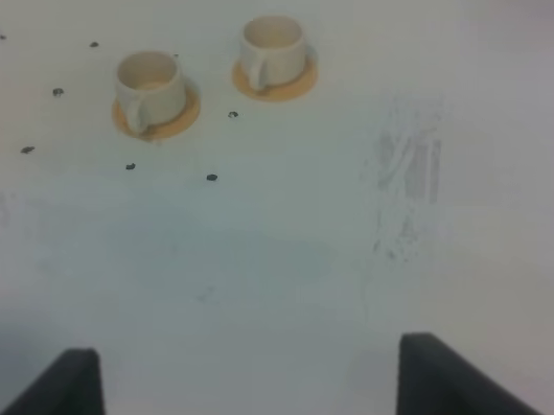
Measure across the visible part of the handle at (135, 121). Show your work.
Actual span ≈ 2.8 cm
Endpoints: (132, 101), (138, 134)
Span in the image = √((138 − 132)² + (134 − 101)²) = 34 px
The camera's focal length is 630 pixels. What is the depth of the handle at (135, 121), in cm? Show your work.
Depth = focal length × actual span ÷ span in the image = 630 × 2.8 ÷ 34 = 51.9 cm
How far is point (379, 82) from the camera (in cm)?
54.4
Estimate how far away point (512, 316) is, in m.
0.385
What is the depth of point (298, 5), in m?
0.633
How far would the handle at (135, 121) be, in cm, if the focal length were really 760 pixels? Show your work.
Depth = focal length × actual span ÷ span in the image = 760 × 2.8 ÷ 34 = 62.6 cm
